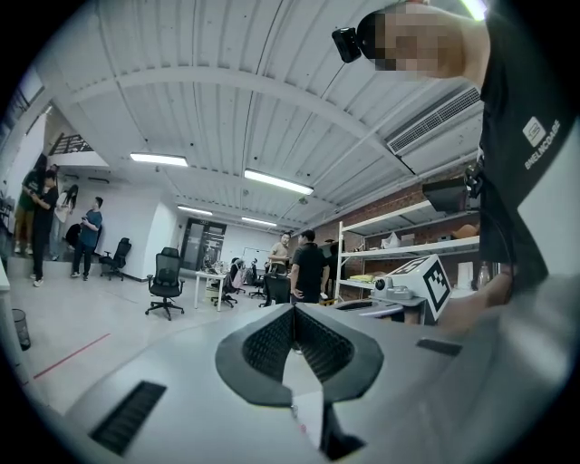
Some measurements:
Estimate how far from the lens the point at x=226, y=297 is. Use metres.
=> 3.122 metres
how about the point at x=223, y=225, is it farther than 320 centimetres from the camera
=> Yes
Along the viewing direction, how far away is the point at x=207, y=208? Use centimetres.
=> 418.2 centimetres
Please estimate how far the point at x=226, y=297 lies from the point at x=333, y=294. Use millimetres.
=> 2607 millimetres
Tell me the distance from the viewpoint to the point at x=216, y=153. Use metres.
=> 2.086 metres
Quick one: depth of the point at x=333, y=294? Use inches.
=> 105.5 inches
